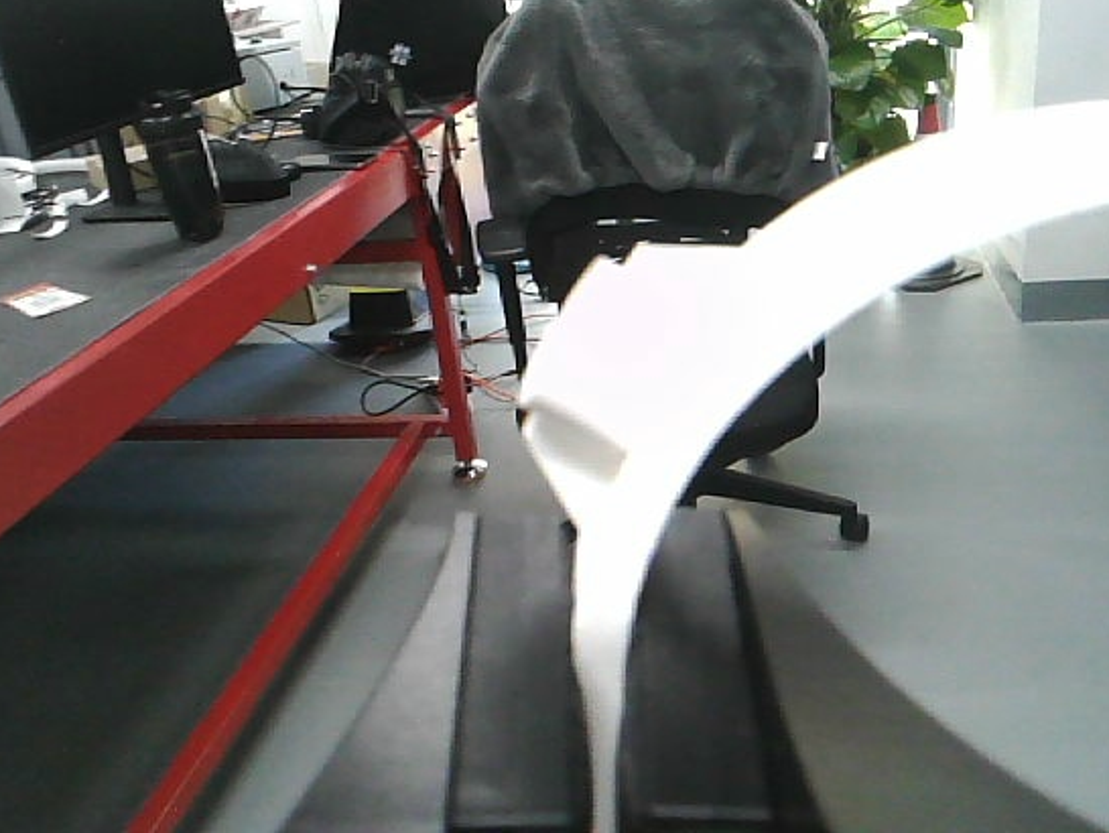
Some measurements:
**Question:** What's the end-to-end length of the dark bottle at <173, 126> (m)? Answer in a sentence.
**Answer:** Tip to tip, the dark bottle at <173, 126> measures about 0.20 m.

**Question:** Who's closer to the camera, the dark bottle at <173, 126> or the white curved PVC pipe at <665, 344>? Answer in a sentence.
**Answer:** Looking at the dark bottle at <173, 126> and the white curved PVC pipe at <665, 344>, the camera sits closer to the white curved PVC pipe.

